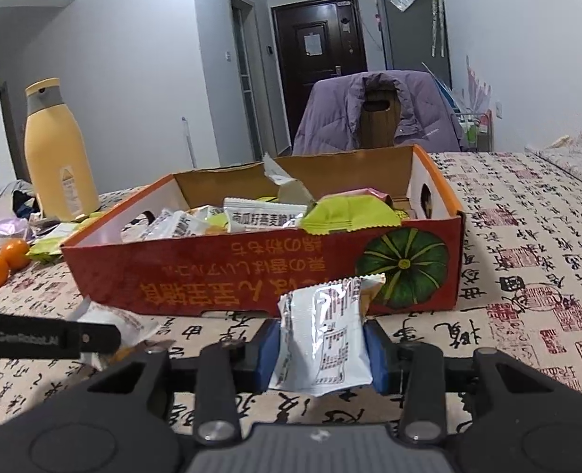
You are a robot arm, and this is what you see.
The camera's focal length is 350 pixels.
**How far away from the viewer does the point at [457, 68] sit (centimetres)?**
230.7 centimetres.

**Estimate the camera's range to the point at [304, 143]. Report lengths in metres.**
1.238 metres.

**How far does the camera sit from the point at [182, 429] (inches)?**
6.6 inches.

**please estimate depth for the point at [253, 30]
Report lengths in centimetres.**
369.5 centimetres.

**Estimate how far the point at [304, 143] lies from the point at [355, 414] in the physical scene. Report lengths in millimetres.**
1158 millimetres.

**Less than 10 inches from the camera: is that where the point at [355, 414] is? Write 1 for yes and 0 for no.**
1

